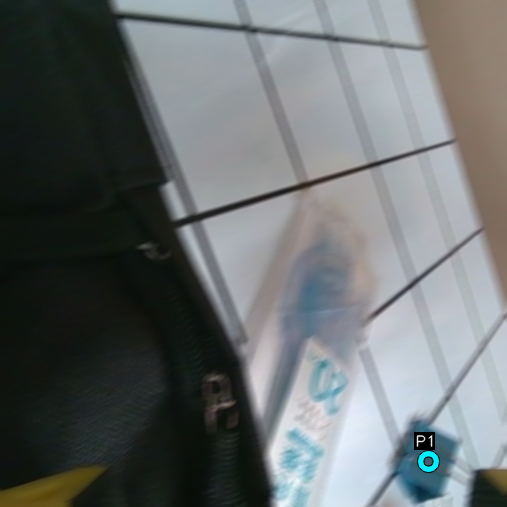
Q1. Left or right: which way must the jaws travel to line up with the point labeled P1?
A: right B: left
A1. A

